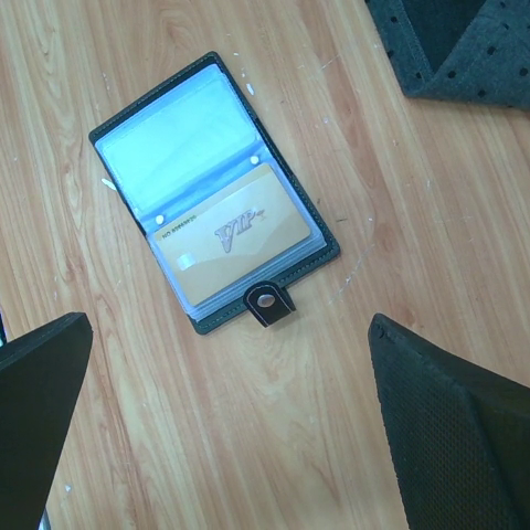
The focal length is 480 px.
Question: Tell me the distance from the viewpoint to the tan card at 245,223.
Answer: 289 millimetres

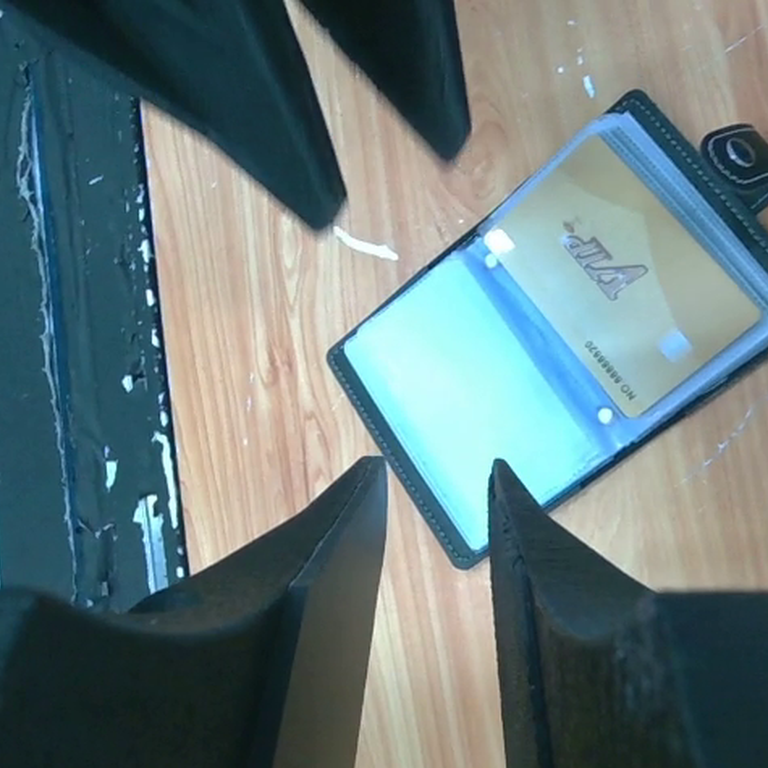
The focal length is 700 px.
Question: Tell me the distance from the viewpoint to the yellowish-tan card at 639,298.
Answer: 232 millimetres

